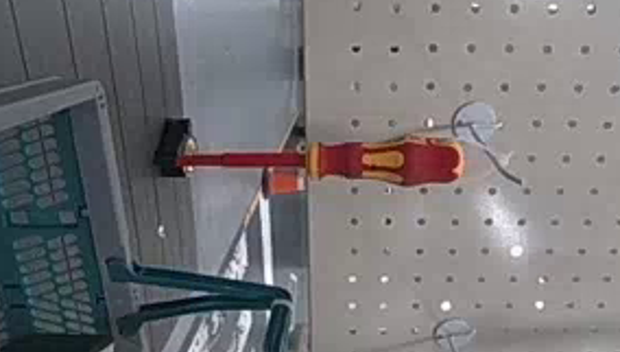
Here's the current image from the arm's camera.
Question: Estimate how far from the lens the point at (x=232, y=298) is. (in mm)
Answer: Approx. 334mm

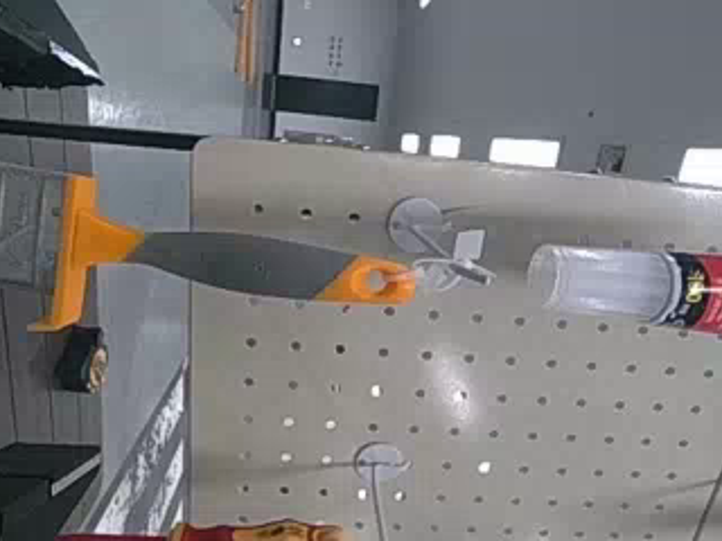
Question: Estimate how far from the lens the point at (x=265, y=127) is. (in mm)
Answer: Approx. 4011mm

